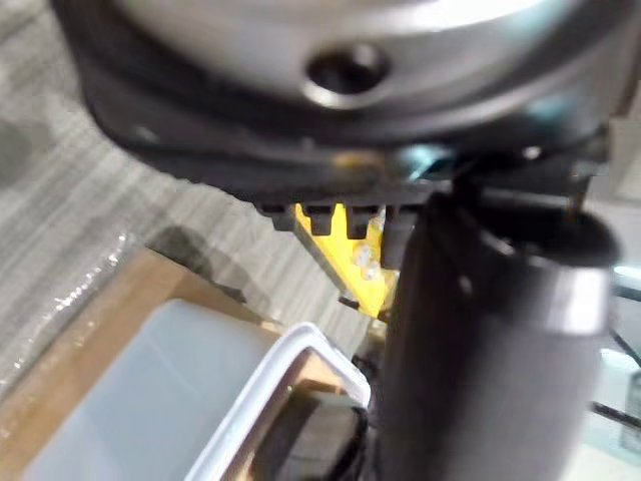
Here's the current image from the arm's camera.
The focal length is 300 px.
In this image, the depth of pixel [218, 261] is roughly 0.957 m.
In this photo, of pixel [448, 362] and pixel [89, 332], the one closer to the camera is pixel [448, 362].
Pixel [394, 221] is at a depth of 0.113 m.
The z-distance from the camera to pixel [226, 331] is 0.439 m.
The distance from pixel [448, 362] to pixel [325, 32] is 0.051 m.
A string stretched from pixel [562, 137] to pixel [218, 261] would measure 0.999 m.
From the lens, pixel [562, 137] is about 0.046 m away.
As the crow flies, pixel [394, 221] to pixel [89, 332] is 0.721 m.
